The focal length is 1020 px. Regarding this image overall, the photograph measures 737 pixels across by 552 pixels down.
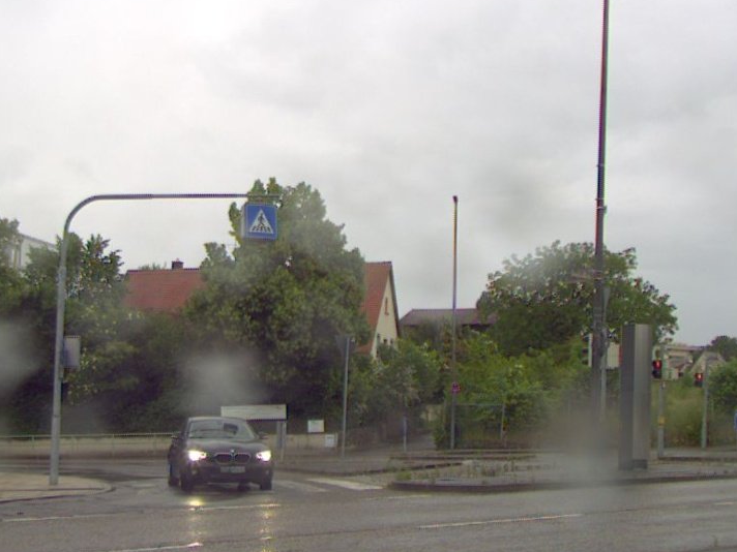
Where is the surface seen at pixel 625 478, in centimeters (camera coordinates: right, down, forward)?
(453, 353, 1919)

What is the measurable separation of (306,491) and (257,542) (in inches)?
253

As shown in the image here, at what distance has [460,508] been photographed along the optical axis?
13.2m

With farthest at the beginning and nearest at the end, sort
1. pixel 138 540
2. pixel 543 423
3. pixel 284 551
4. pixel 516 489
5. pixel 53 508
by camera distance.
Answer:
pixel 543 423, pixel 516 489, pixel 53 508, pixel 138 540, pixel 284 551

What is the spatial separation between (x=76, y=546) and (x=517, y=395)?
35988 millimetres

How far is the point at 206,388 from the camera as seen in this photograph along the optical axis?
45.6 meters

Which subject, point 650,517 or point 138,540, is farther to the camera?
point 650,517

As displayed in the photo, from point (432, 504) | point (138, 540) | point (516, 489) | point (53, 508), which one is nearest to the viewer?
point (138, 540)

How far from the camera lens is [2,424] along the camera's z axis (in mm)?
46885

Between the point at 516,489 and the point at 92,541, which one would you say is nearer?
the point at 92,541

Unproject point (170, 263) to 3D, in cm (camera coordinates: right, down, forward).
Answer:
(-1388, -100, 7051)

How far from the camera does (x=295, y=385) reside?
1765 inches

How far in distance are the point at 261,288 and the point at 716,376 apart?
18.3 m

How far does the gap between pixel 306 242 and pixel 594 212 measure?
2321 centimetres

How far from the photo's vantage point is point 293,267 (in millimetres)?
44323

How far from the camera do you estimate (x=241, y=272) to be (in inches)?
1658

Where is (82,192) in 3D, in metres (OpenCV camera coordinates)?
(-6.55, -1.88, 22.88)

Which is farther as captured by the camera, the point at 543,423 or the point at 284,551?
the point at 543,423

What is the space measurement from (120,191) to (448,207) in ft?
75.9

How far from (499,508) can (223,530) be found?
14.6 ft

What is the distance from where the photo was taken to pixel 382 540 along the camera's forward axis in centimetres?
1013

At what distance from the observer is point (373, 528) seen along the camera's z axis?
11.0m

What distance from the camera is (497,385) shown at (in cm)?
4421
